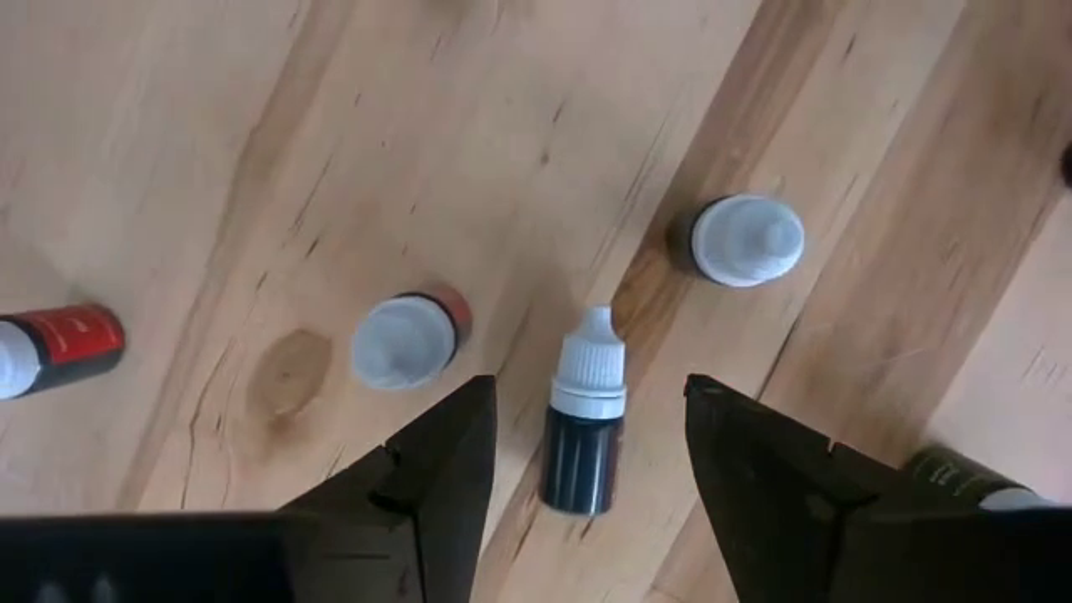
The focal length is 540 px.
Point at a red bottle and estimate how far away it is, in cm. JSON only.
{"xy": [54, 349], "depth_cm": 12.0}
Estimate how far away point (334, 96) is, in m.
0.13
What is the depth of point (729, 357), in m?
0.14
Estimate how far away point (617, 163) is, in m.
0.13
